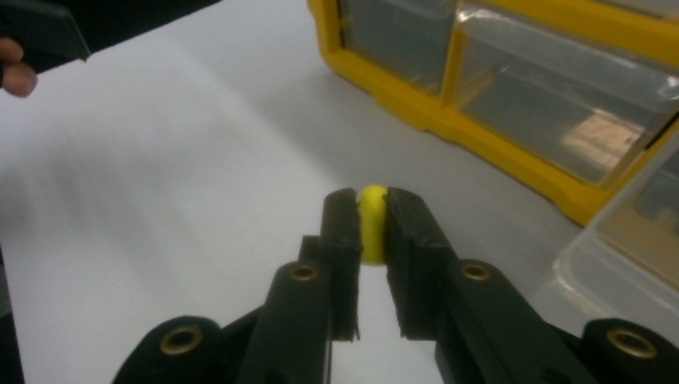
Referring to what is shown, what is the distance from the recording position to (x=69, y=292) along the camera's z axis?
22.6cm

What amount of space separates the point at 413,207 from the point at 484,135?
0.18 meters

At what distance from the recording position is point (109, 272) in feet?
0.76

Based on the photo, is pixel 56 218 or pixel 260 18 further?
pixel 260 18

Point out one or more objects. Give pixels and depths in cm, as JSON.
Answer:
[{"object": "small yellow capsule", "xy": [370, 213], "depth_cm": 9.0}]

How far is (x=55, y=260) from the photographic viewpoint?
24.2 centimetres

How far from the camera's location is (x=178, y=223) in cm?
25.1

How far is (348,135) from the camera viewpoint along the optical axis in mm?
287

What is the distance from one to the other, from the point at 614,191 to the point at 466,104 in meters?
0.10

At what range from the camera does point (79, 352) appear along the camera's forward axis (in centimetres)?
20.2

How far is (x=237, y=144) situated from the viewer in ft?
0.96

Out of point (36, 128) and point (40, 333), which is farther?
point (36, 128)

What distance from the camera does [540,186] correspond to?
8.76 inches

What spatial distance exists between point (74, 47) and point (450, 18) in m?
0.21

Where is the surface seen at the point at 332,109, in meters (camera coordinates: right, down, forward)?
(-0.006, -0.072, 0.307)

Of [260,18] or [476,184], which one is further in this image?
[260,18]

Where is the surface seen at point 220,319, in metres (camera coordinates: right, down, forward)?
(-0.071, 0.076, 0.206)

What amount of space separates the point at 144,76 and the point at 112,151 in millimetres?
108
